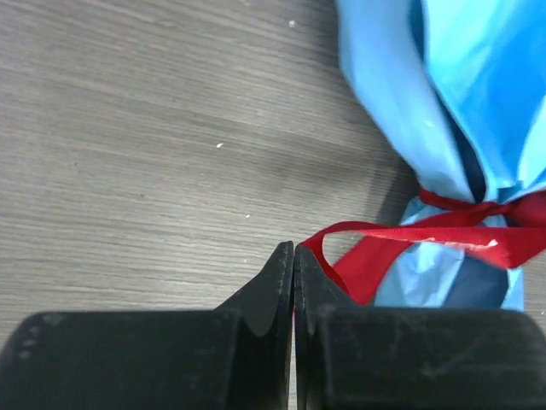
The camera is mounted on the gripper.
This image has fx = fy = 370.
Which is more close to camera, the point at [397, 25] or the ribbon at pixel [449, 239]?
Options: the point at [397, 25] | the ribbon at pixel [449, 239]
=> the point at [397, 25]
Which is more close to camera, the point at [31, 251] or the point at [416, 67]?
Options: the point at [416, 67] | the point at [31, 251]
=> the point at [416, 67]
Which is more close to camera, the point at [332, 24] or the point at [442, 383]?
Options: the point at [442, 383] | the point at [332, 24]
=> the point at [442, 383]
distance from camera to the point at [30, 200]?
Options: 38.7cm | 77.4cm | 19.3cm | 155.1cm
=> 19.3cm
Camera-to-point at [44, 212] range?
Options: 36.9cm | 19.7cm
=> 19.7cm
